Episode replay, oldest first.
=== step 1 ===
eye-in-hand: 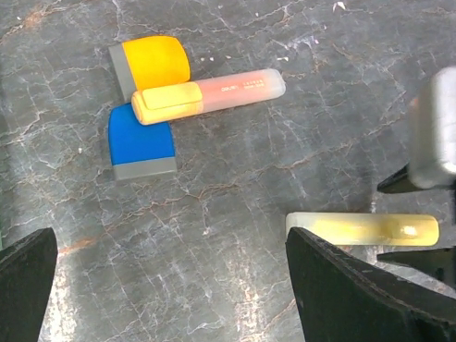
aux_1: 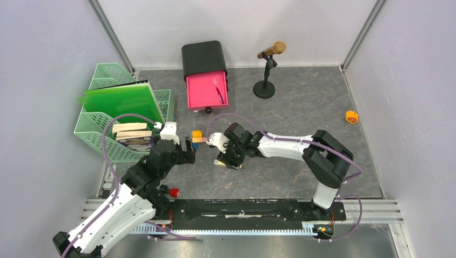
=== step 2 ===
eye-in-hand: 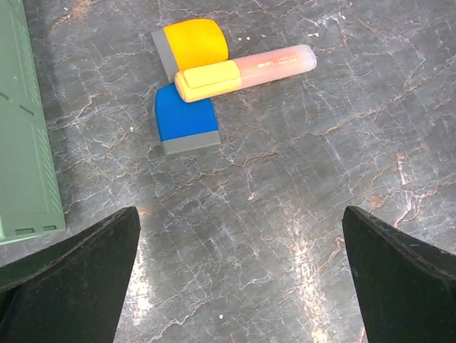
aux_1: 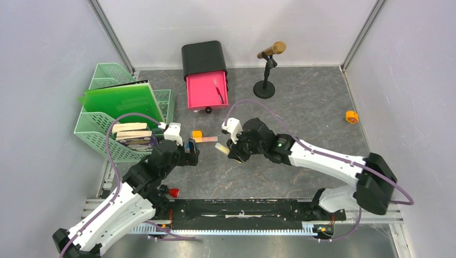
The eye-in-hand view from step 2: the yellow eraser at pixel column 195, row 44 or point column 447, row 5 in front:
the yellow eraser at pixel column 195, row 44
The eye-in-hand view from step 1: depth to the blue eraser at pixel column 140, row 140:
26.3 cm
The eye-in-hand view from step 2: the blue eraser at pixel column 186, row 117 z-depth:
26.0 cm
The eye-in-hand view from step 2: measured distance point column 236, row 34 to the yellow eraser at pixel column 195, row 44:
4.6 cm
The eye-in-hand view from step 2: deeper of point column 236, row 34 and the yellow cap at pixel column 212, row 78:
point column 236, row 34
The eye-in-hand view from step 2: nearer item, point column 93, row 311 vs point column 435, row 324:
point column 435, row 324
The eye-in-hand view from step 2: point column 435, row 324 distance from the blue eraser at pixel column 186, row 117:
21.2 cm
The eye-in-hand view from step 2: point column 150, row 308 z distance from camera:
26.4 cm
